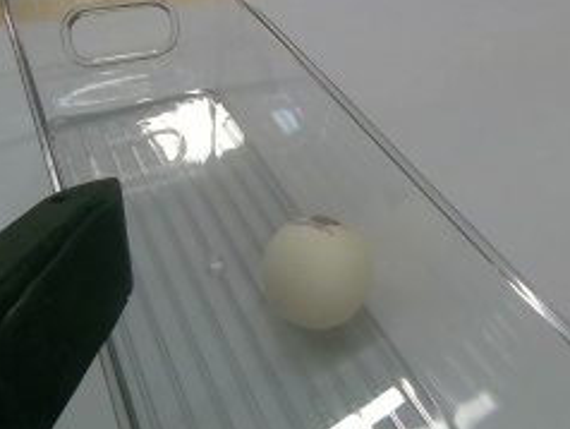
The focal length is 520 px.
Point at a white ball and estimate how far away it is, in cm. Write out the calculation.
Pixel: (317, 262)
Edge pixels: (317, 216), (317, 327)
Span in the image = 327 - 216 = 111 px
Physical span ~ 3.8 cm
Depth = focal length * physical span / span in the image = 520 * 3.8 / 111 = 17.8 cm
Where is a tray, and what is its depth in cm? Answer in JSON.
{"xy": [188, 106], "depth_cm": 29.6}
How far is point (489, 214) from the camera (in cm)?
26.0
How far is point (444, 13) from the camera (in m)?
0.430
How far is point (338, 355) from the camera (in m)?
0.193
